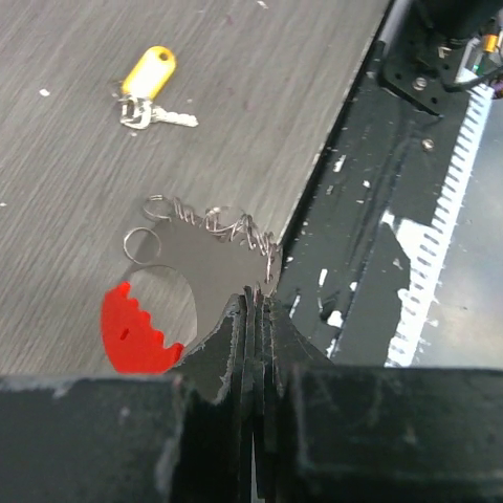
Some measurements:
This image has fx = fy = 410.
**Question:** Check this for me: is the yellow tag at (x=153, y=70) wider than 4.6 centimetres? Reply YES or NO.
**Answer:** NO.

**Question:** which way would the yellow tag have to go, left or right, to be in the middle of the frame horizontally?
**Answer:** Right.

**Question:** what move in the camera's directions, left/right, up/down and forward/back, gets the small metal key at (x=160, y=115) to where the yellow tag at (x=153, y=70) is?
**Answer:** 0.5 centimetres to the left; 3.2 centimetres up; 0.1 centimetres back.

